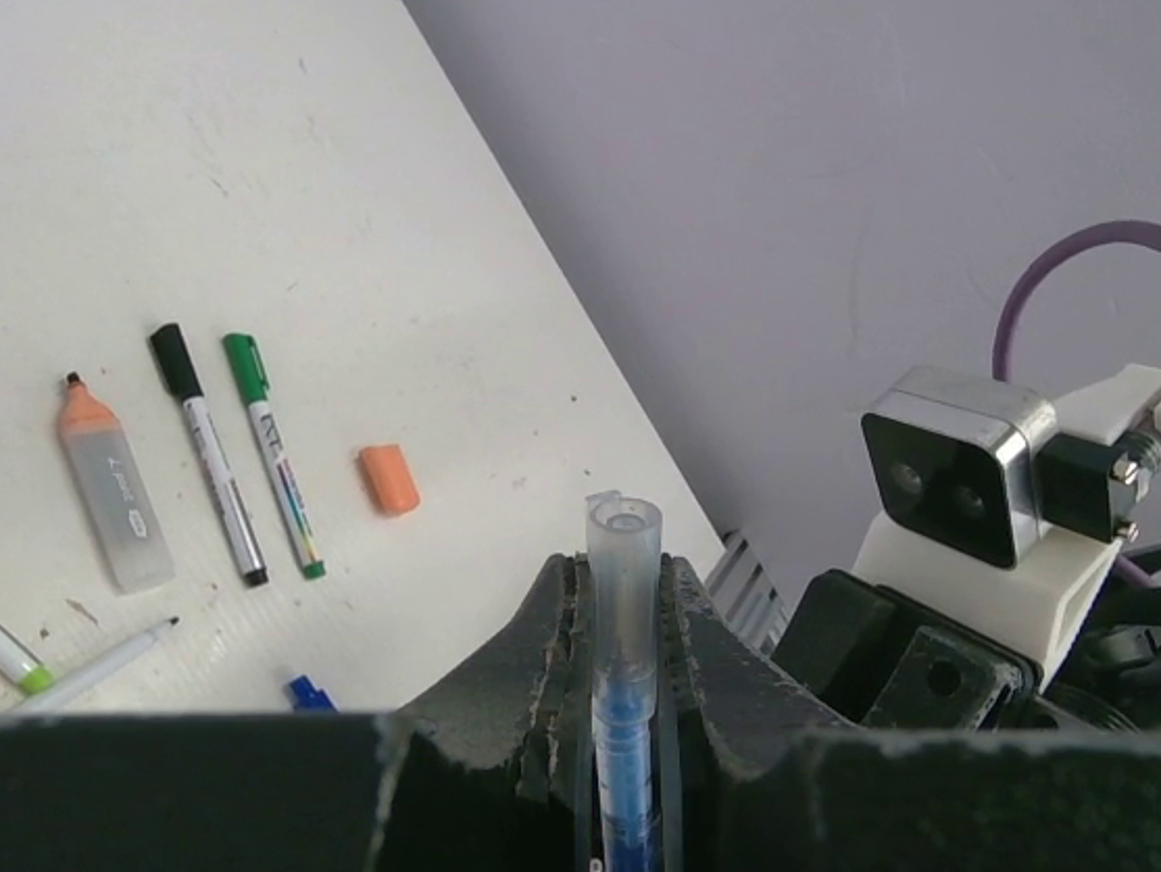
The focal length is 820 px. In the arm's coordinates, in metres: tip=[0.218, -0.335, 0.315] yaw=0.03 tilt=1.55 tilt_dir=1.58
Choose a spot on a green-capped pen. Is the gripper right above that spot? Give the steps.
Green-capped pen: pixel (246, 366)
Spot straight below the gripper: (39, 837)
Offset right in the picture ≈ -0.002 m
Offset up in the picture ≈ 0.236 m
Picture right, in the arm's axes = (cos(yaw), sin(yaw)) = (cos(0.03), sin(0.03)) = (1.000, 0.030)
Picture up, in the arm's axes = (-sin(yaw), cos(yaw)) = (-0.030, 1.000)
Move = offset right × picture right + offset up × picture up = -0.002 × (1.000, 0.030) + 0.236 × (-0.030, 1.000) = (-0.009, 0.236) m
Goal = tip + move = (0.218, -0.335) + (-0.009, 0.236) = (0.209, -0.099) m
Distance to move = √((-0.009)² + 0.236²) = 0.236 m
Lined up (within 0.02 m)? 0.236 ≥ 0.02, so no
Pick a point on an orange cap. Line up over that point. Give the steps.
Orange cap: pixel (386, 470)
Spot straight below the gripper: (39, 837)
Offset right in the picture ≈ 0.089 m
Offset up in the picture ≈ 0.216 m
Picture right, in the arm's axes = (cos(yaw), sin(yaw)) = (cos(0.03), sin(0.03)) = (1.000, 0.030)
Picture up, in the arm's axes = (-sin(yaw), cos(yaw)) = (-0.030, 1.000)
Move = offset right × picture right + offset up × picture up = 0.089 × (1.000, 0.030) + 0.216 × (-0.030, 1.000) = (0.083, 0.219) m
Goal = tip + move = (0.218, -0.335) + (0.083, 0.219) = (0.301, -0.116) m
Distance to move = √(0.083² + 0.219²) = 0.234 m
Lined up before the move (within 0.02 m)? 0.234 ≥ 0.02, so no
